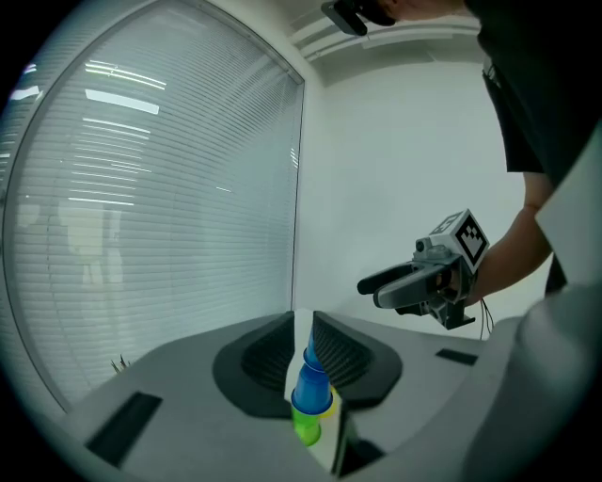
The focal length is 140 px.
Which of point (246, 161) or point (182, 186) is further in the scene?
point (246, 161)

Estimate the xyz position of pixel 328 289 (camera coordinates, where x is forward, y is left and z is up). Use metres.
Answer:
(0.667, -0.133, -0.238)

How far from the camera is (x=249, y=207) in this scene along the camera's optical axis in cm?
53.6

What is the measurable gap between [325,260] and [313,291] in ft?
0.576

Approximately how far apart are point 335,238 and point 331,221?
0.085 meters

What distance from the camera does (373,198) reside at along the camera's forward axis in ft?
1.928

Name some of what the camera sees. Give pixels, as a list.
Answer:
- cups (311, 394)

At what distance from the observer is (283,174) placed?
678mm

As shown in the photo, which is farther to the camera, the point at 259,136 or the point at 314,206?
the point at 314,206

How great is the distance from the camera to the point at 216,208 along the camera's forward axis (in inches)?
16.86

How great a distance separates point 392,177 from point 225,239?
2.467 ft

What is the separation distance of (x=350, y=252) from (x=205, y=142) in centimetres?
71.3

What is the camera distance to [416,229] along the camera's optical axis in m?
0.517

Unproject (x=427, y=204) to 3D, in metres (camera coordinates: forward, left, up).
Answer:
(0.505, -0.566, 0.164)

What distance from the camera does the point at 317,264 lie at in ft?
2.306

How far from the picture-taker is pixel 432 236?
0.177 metres

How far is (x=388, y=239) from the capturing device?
0.556 meters

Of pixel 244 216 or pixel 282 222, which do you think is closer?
pixel 244 216
